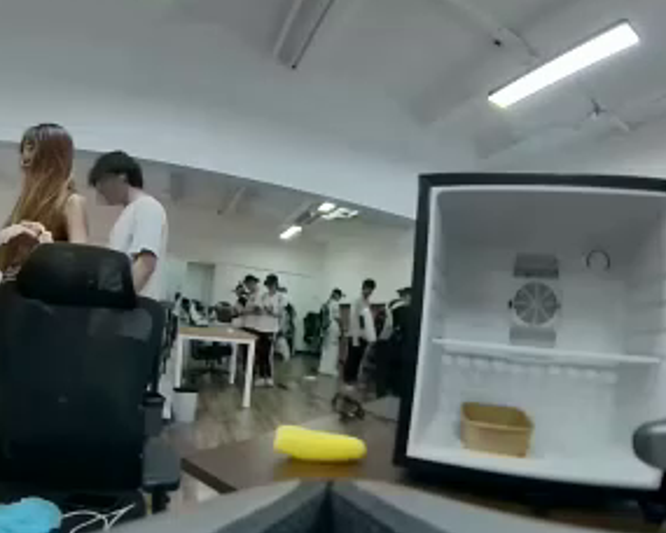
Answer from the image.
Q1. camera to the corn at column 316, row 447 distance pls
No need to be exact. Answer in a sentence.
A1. The range from the camera to the corn at column 316, row 447 is 0.5 meters.

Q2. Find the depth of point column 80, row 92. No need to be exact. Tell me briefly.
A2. Point column 80, row 92 is at a depth of 2.4 meters.

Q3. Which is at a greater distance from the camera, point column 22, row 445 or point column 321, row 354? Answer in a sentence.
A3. Of point column 22, row 445 and point column 321, row 354, the camera is farther from point column 321, row 354.

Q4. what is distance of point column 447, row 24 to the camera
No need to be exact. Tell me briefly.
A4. The depth of point column 447, row 24 is 2.6 meters.

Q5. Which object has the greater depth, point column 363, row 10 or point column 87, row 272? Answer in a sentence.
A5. When point column 363, row 10 and point column 87, row 272 are compared by camera distance, the farther is point column 363, row 10.

